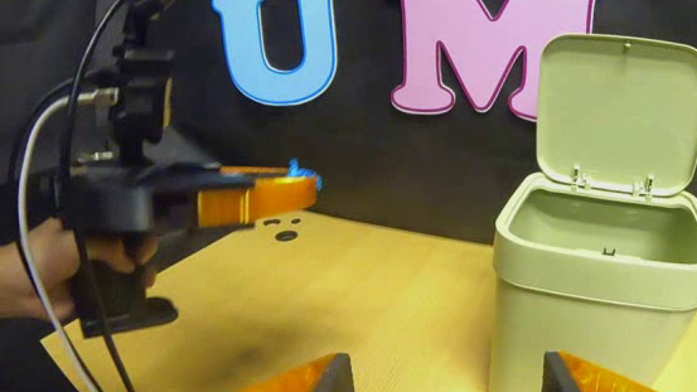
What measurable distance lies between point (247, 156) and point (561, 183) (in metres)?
0.277

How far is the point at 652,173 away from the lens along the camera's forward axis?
0.127 meters

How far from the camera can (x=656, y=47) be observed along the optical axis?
0.106 m

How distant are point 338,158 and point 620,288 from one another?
245mm

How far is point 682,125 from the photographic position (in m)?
0.111

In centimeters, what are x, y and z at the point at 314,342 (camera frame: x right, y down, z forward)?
(-2.6, 10.5, 24.3)

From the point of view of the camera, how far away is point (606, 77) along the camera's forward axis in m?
0.123

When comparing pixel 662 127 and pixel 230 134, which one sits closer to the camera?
pixel 662 127

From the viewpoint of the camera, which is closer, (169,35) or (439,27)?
(439,27)

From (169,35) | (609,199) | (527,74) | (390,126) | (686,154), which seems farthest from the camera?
(169,35)

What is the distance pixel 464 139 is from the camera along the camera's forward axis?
0.816 feet

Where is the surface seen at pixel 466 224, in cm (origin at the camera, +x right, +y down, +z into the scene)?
(8.8, 2.5, 29.1)

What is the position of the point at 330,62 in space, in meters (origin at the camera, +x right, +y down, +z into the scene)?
(-0.016, -0.104, 0.267)

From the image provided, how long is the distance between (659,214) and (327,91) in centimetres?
23.0

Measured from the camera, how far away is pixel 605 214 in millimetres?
149

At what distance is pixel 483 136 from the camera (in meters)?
0.240

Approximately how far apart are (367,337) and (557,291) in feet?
0.506

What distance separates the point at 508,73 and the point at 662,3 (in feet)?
0.339

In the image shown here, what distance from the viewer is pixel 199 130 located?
0.370 meters

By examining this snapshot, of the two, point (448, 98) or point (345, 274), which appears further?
point (345, 274)

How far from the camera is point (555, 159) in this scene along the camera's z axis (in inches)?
6.03

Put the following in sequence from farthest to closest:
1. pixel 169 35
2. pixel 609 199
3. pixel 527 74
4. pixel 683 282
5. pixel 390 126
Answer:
pixel 169 35 → pixel 390 126 → pixel 527 74 → pixel 609 199 → pixel 683 282
